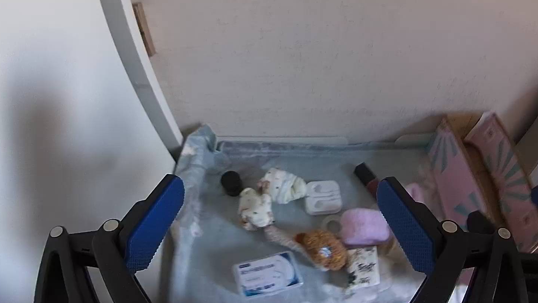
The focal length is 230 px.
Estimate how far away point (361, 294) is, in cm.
24.3
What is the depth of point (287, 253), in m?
0.31
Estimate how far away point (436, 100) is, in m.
0.39
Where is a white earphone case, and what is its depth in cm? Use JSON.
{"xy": [322, 197], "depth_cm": 37.1}
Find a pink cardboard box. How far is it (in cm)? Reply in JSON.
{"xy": [452, 174], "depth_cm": 31.6}
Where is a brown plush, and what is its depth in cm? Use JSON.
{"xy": [321, 249], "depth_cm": 29.0}
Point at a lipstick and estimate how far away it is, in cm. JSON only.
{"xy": [366, 178], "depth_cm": 37.5}
